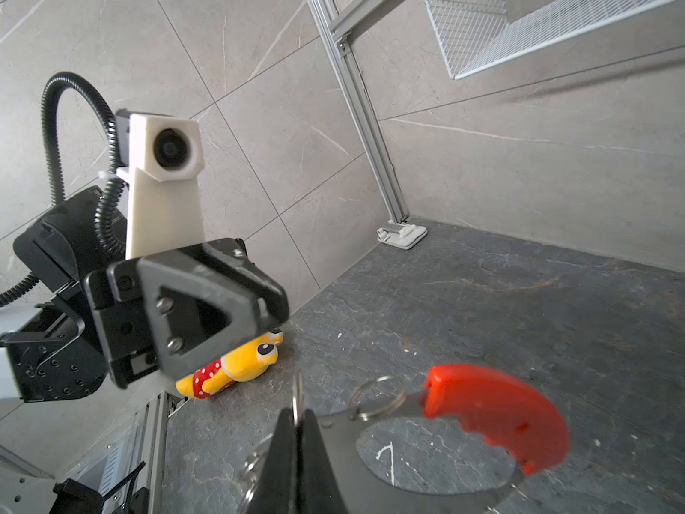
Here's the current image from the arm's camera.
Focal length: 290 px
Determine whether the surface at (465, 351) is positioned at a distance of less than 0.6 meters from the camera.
Yes.
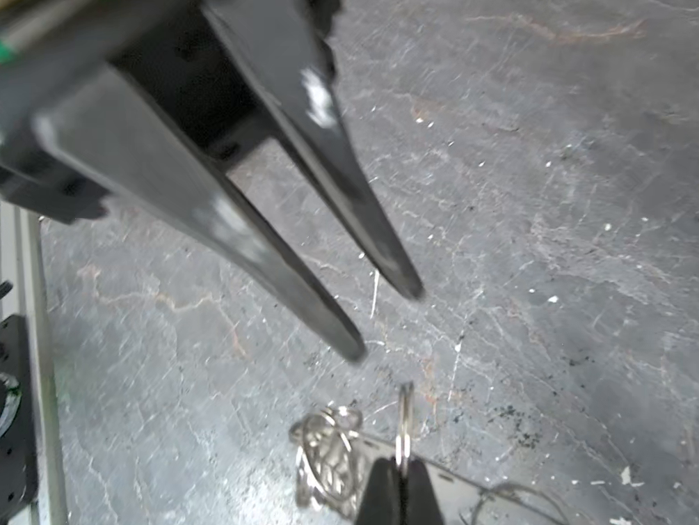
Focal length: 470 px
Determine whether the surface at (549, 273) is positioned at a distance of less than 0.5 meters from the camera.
Yes.
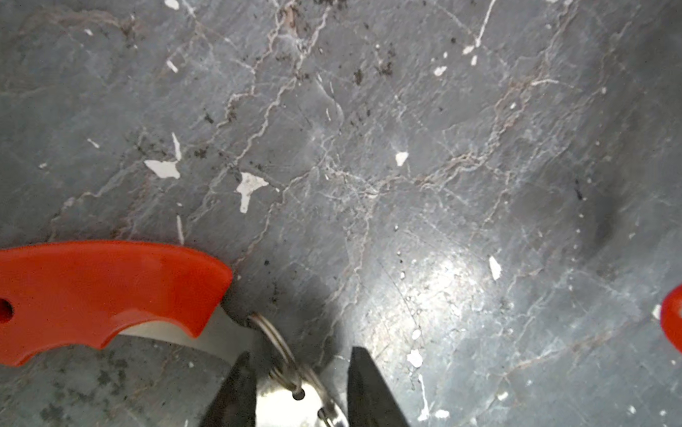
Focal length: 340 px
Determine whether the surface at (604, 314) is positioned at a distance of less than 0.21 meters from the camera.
Yes.
